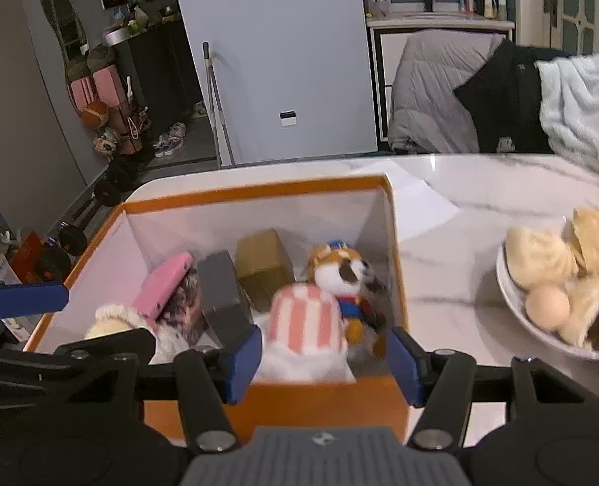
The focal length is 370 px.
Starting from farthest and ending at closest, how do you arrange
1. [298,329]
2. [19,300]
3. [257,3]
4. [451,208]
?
[257,3] > [451,208] > [298,329] > [19,300]

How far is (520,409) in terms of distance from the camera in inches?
2.30

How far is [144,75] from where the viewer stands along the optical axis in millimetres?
2592

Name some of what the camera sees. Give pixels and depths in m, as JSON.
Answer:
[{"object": "egg", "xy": [549, 288], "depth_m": 0.268}, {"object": "grey box", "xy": [223, 293], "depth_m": 0.309}, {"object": "small brown cardboard box", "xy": [265, 266], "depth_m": 0.345}, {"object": "orange box", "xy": [283, 399], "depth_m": 0.196}, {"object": "fox plush", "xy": [347, 279], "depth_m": 0.319}, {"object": "pink case", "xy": [164, 286], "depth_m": 0.367}]

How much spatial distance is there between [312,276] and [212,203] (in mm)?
131

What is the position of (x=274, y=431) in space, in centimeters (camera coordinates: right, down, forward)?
(-0.5, 3.3, 5.8)

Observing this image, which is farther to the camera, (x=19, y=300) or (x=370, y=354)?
(x=370, y=354)

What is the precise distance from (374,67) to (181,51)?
220.1cm

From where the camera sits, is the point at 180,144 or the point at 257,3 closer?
the point at 257,3

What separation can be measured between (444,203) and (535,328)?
0.831 feet

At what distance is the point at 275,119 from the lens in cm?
194.3

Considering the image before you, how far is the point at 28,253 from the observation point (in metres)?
1.631

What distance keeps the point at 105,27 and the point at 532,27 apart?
3103 mm

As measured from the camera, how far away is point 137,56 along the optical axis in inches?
97.63

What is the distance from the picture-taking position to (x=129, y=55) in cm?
239.3

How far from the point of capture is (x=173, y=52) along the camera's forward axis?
9.748 feet

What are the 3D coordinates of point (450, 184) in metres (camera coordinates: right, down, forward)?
(0.219, -0.087, 0.505)

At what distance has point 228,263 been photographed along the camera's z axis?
0.339 metres
